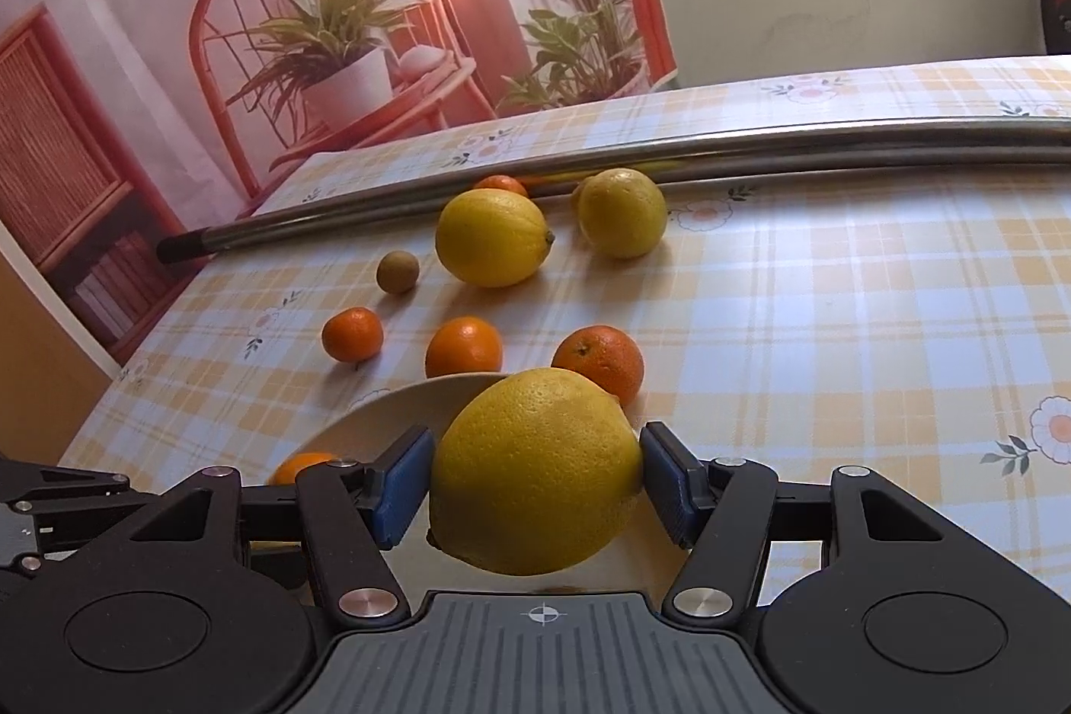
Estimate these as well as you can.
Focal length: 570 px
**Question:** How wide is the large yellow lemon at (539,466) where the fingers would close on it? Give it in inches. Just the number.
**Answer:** 1.8

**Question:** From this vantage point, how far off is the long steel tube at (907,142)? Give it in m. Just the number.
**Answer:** 0.255

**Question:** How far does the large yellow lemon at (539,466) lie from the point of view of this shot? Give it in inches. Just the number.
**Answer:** 4.5

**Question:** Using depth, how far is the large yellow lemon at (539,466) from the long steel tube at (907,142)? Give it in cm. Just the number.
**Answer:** 27.5

